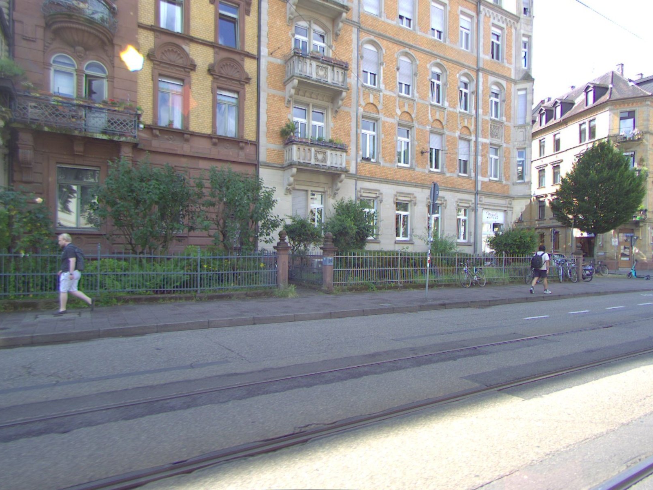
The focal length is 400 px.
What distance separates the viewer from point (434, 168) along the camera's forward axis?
24.0m

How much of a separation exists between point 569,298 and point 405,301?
607cm

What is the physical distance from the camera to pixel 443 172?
2446 centimetres

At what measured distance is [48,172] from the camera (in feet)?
45.5

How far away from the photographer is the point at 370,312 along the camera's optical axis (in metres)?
10.2

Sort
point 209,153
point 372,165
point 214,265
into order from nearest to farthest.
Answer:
1. point 214,265
2. point 209,153
3. point 372,165

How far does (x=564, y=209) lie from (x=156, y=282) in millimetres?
27826

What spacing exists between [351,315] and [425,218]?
50.6 ft

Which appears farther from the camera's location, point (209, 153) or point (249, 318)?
point (209, 153)

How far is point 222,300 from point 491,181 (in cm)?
2177

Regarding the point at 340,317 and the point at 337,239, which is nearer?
the point at 340,317

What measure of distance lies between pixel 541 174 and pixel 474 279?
38370mm

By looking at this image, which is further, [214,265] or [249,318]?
[214,265]

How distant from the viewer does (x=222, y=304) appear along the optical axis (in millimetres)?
9943

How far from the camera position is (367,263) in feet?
46.7

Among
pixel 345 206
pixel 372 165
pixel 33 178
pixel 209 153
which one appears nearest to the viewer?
pixel 33 178

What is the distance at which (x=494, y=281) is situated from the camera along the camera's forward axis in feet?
56.6

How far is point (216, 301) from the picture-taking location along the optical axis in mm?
10273

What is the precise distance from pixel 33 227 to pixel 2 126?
617 centimetres

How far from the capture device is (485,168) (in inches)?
1038

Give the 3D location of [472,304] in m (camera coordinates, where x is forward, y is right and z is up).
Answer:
(12.10, 4.36, -1.71)

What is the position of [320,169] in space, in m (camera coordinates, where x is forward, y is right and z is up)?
(19.31, -0.28, 3.47)

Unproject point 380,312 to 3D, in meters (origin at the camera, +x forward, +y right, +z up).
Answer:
(10.16, 1.36, -1.64)
